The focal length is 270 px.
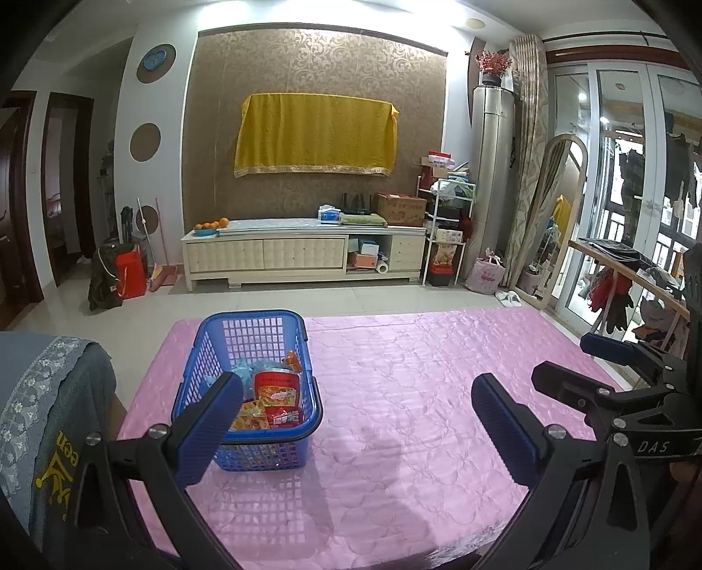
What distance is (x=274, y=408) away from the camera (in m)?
0.31

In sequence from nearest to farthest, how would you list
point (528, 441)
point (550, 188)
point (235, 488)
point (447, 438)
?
point (528, 441) < point (235, 488) < point (447, 438) < point (550, 188)

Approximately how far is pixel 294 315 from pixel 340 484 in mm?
283

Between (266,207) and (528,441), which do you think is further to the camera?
(266,207)

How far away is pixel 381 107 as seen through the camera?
1.69m

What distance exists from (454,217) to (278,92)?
1603mm

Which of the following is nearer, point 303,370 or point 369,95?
point 303,370

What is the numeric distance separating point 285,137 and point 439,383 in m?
1.81

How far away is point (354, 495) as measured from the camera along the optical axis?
0.939ft

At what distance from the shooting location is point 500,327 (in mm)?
707

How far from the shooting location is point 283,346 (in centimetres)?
46.9

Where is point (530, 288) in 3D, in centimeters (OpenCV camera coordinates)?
(158.3, 1.9, 201.4)

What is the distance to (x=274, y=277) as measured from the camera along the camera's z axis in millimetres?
1739

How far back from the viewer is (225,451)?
25.2 cm

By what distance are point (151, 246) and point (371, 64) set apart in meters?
2.26

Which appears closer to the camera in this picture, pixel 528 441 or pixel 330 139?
pixel 528 441

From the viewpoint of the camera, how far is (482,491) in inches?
10.97

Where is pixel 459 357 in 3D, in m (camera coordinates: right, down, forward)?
(0.255, 0.170, 0.584)

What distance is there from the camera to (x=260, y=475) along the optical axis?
29.4cm

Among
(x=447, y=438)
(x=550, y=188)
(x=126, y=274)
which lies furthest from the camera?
(x=550, y=188)

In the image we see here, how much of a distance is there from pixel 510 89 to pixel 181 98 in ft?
8.37

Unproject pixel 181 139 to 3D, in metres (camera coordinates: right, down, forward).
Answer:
(-1.268, -1.101, 1.516)

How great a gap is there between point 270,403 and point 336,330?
0.35 metres
